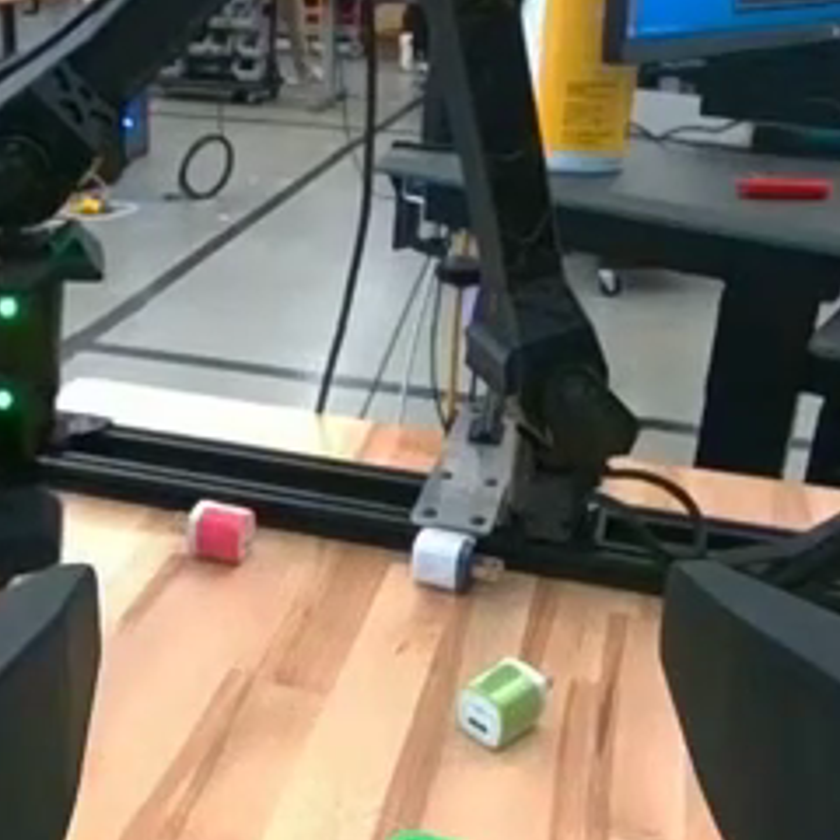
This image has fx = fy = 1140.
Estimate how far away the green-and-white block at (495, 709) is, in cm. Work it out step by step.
Physical span ≈ 4.8 cm
Edges: (462, 731), (544, 677)
Apparent span = √((544 - 462)² + (731 - 677)²) = 98 px
Distance = focal length · physical span / apparent span = 1140 · 4.8 / 98 = 55.8 cm
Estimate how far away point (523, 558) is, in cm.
69.6
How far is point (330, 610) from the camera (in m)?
0.654
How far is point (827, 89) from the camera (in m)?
1.146
